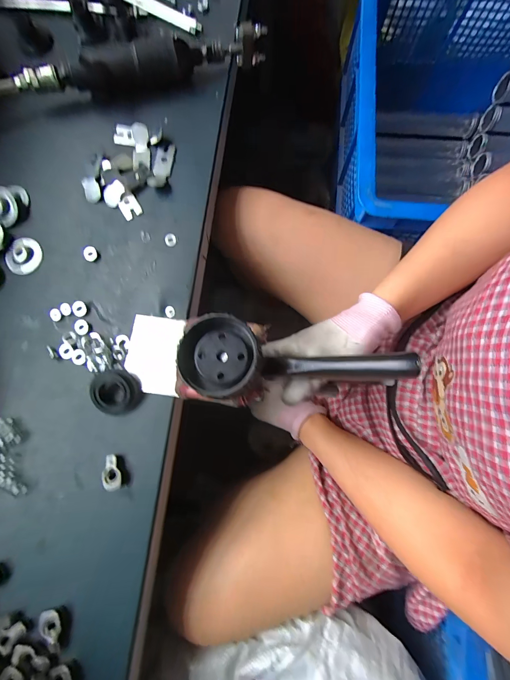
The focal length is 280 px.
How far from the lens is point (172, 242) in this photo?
312mm

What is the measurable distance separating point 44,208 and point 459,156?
1015 mm

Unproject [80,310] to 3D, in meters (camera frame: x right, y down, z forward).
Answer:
(-0.182, -0.031, 0.296)

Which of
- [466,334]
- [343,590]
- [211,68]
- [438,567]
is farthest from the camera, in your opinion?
[211,68]

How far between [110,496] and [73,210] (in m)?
0.311

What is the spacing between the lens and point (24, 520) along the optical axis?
0.258 m

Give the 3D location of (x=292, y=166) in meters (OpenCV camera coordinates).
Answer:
(0.096, -0.445, 0.723)

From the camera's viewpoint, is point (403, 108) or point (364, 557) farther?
point (403, 108)

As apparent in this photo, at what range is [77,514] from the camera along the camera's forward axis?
260 millimetres

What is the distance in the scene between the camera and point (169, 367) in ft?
0.922

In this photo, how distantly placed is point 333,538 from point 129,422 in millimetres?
260

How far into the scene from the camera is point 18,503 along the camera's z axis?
0.859 feet

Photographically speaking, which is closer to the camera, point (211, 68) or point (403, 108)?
point (211, 68)

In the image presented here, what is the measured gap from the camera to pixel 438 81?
2.295 feet

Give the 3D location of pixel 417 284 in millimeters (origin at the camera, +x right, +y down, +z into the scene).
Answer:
(160, -54, 277)

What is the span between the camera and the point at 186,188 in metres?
0.325

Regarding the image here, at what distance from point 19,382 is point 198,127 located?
35.3 centimetres

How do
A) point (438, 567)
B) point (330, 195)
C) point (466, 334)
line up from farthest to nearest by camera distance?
1. point (330, 195)
2. point (438, 567)
3. point (466, 334)

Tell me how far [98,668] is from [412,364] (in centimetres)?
35.2

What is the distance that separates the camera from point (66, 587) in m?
0.245

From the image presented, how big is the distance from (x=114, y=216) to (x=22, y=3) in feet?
1.145

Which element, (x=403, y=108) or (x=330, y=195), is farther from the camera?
(x=403, y=108)

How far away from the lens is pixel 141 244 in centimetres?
31.2
